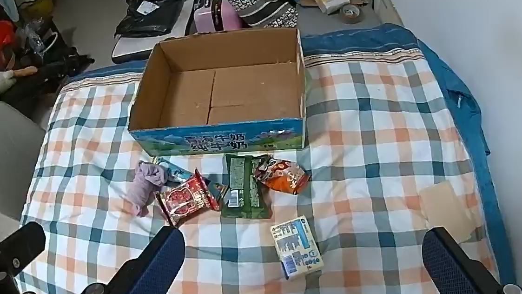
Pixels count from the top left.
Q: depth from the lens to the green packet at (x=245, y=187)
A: 18.7 in.
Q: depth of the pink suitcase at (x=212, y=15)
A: 47.8 in.
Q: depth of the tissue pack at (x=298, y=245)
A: 17.5 in.
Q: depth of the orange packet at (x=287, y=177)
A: 19.1 in.
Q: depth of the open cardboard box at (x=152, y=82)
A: 21.7 in.
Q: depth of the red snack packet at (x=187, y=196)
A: 18.4 in.
